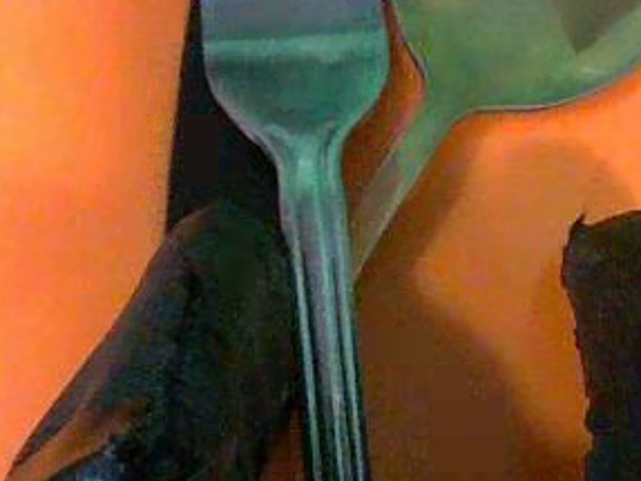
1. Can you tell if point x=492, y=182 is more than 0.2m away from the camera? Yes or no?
no
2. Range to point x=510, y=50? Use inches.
about 4.4in
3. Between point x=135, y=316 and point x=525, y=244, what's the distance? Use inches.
about 2.1in
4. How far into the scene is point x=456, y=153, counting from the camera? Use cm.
about 11.4cm
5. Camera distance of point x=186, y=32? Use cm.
about 11.6cm
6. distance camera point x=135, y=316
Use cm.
about 7.7cm
